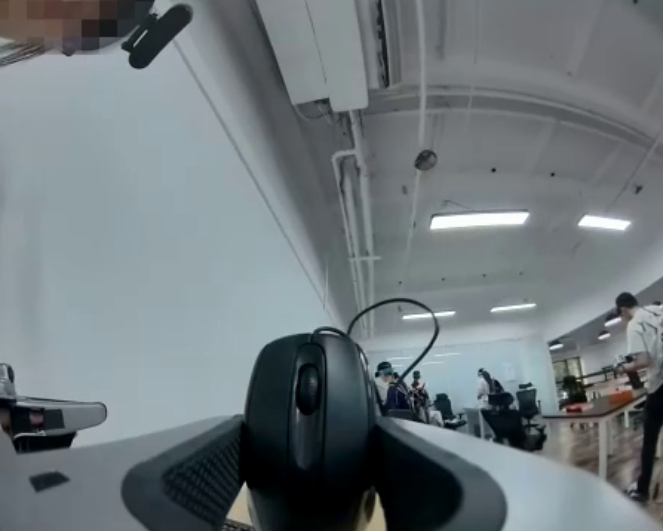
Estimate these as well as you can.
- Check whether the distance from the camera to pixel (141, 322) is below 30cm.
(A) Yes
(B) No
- B
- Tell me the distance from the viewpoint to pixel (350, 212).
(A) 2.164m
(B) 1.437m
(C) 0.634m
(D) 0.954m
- A
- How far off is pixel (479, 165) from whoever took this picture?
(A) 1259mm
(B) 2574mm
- B
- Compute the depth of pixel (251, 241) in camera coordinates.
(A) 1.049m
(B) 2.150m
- A
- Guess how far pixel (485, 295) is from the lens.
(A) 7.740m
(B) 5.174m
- B
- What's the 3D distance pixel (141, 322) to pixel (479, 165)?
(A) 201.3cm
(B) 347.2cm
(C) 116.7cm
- B
